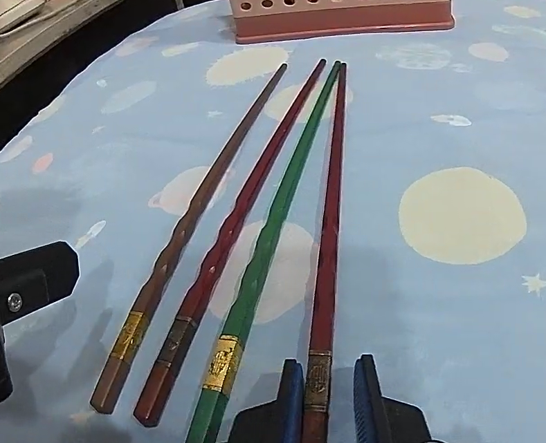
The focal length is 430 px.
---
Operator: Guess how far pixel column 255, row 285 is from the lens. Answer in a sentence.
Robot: The picture puts pixel column 255, row 285 at a depth of 6.0 in.
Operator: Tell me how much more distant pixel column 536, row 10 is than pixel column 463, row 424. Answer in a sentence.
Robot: Depth-wise, pixel column 536, row 10 exceeds pixel column 463, row 424 by 8.6 in.
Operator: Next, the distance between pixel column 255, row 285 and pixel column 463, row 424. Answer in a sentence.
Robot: The distance of pixel column 255, row 285 from pixel column 463, row 424 is about 3.3 in.
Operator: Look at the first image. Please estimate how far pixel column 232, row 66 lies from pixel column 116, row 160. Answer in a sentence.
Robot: The straight-line distance between pixel column 232, row 66 and pixel column 116, row 160 is 4.6 in.
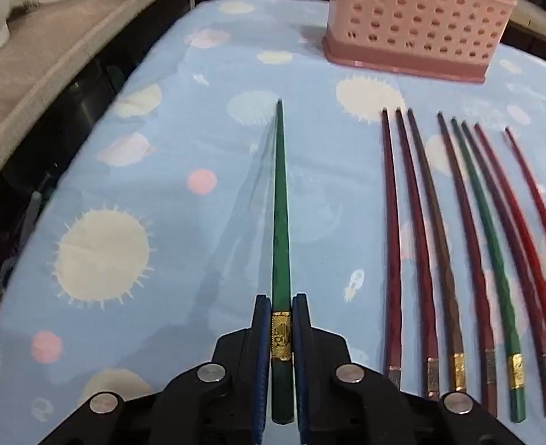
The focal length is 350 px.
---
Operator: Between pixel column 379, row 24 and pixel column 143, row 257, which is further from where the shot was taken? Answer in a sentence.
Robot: Of pixel column 143, row 257 and pixel column 379, row 24, the camera is farther from pixel column 379, row 24.
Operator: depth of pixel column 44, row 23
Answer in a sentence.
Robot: The camera depth at pixel column 44, row 23 is 9.6 in.
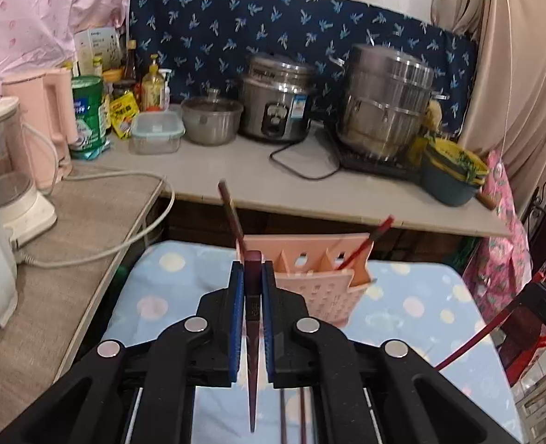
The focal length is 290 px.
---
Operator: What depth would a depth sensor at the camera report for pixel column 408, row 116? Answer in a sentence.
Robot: The depth of pixel column 408, row 116 is 27.5 in.
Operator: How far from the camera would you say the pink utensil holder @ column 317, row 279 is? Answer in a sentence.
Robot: Looking through the camera, the pink utensil holder @ column 317, row 279 is about 12.9 in away.
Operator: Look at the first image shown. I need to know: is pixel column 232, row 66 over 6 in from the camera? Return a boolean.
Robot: true
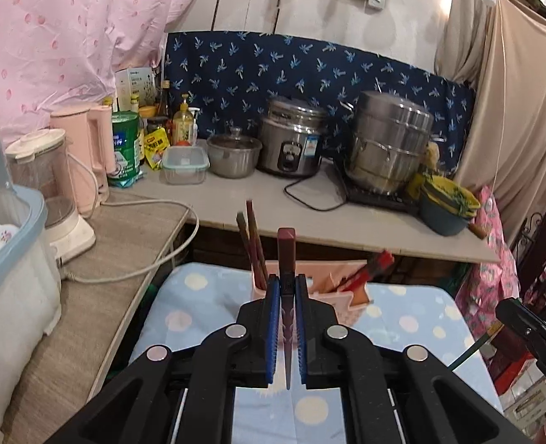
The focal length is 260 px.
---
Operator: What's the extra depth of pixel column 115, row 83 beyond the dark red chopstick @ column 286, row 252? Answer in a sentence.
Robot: The front-to-back separation from the dark red chopstick @ column 286, row 252 back to pixel column 115, row 83 is 24.4 in.
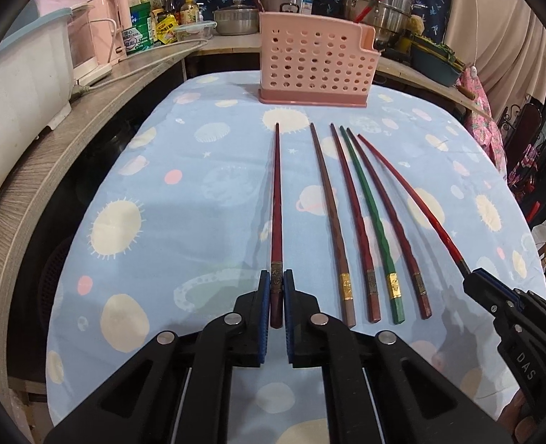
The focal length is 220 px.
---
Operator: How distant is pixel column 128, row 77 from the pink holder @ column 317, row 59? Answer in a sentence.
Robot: The distance of the pink holder @ column 317, row 59 from pixel column 128, row 77 is about 12.3 in.
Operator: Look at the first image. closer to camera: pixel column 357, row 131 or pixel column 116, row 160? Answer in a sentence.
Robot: Measured from the camera, the closer of pixel column 357, row 131 and pixel column 116, row 160 is pixel column 357, row 131.
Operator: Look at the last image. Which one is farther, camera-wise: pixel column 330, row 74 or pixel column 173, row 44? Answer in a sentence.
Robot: Comparing how far pixel column 330, row 74 and pixel column 173, row 44 are from the camera, the farther is pixel column 173, row 44.
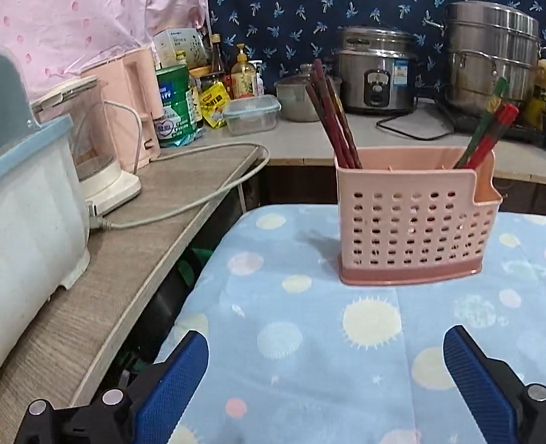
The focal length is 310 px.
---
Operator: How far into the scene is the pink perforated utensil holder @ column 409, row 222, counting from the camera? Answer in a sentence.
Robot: Relative to the camera, the pink perforated utensil holder @ column 409, row 222 sits at a depth of 11.3 in.
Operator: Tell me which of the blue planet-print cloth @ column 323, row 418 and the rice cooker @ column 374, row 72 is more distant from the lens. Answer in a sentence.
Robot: Ranking the blue planet-print cloth @ column 323, row 418 and the rice cooker @ column 374, row 72 by depth, the farther comes out as the rice cooker.
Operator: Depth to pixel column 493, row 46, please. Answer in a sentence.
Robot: The camera's distance to pixel column 493, row 46 comes out to 20.0 in.
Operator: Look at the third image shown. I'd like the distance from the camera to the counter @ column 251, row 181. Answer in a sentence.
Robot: The camera sees the counter @ column 251, row 181 at a depth of 26.5 in.
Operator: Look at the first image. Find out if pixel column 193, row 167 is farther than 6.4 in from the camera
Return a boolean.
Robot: true
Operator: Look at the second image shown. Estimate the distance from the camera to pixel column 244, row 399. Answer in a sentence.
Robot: Pixel column 244, row 399 lies at roughly 2.7 in from the camera.
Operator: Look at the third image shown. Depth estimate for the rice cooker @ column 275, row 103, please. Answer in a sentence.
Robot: Along the camera's viewing axis, the rice cooker @ column 275, row 103 is 30.2 in out.
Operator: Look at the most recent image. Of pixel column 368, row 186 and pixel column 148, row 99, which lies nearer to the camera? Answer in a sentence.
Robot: Checking pixel column 368, row 186 against pixel column 148, row 99, the one with less depth is pixel column 368, row 186.
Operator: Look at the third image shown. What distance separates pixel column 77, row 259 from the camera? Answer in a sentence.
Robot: The camera sees pixel column 77, row 259 at a depth of 13.8 in.
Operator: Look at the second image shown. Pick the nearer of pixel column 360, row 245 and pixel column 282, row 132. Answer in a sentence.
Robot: Between pixel column 360, row 245 and pixel column 282, row 132, the one more in the foreground is pixel column 360, row 245.
